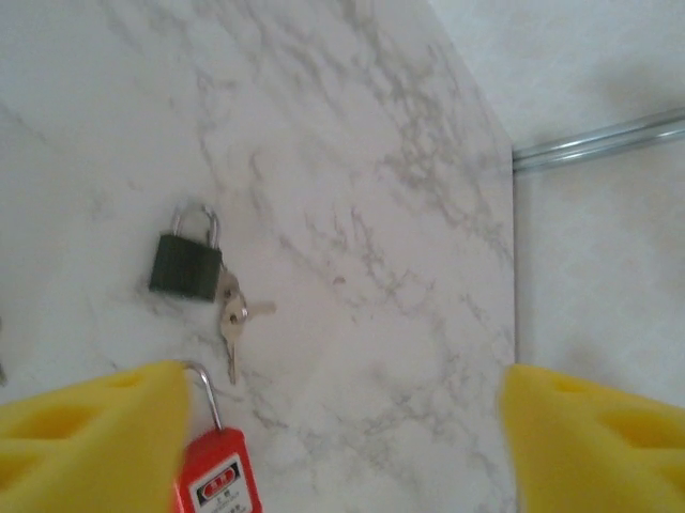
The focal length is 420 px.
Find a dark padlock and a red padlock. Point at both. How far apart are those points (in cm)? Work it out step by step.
Dark padlock: pixel (186, 267), depth ≈ 19.8 cm
Red padlock: pixel (215, 483), depth ≈ 18.7 cm
Difference in the image plane ≈ 9.9 cm
Depth difference = 19.8 - 18.7 = 1.1 cm
Straight-line distance = sqrt(difference in the image plane^2 + depth difference^2) = sqrt(9.9^2 + 1.1^2) = 10.0 cm
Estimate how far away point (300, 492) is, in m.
0.253
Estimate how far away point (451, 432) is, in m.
0.423
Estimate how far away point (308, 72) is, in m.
0.309
